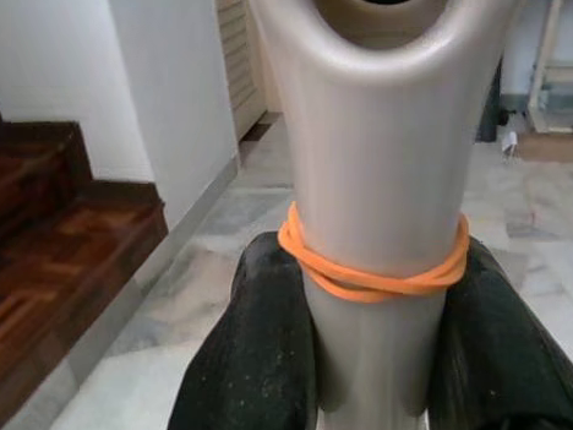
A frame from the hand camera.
depth of the cream broom handle at column 376, row 235: 59 millimetres
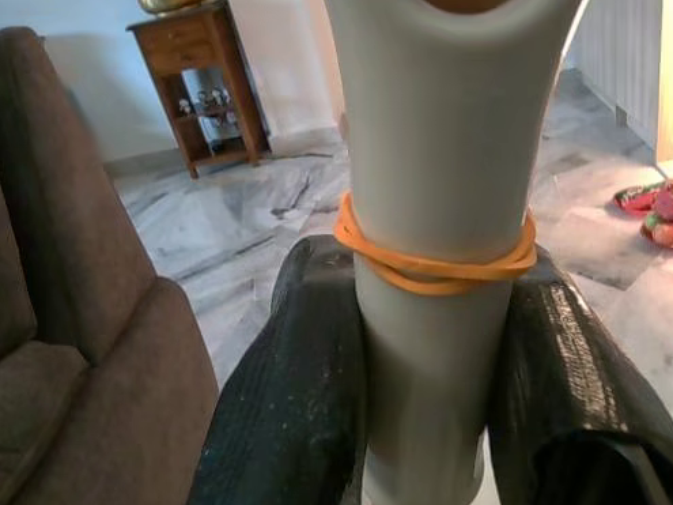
depth of point column 388, row 455: 86 millimetres
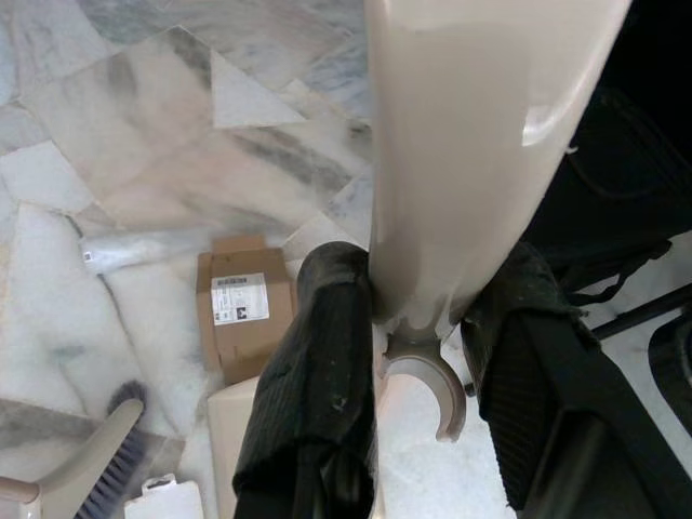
depth of point column 29, row 30: 996 millimetres
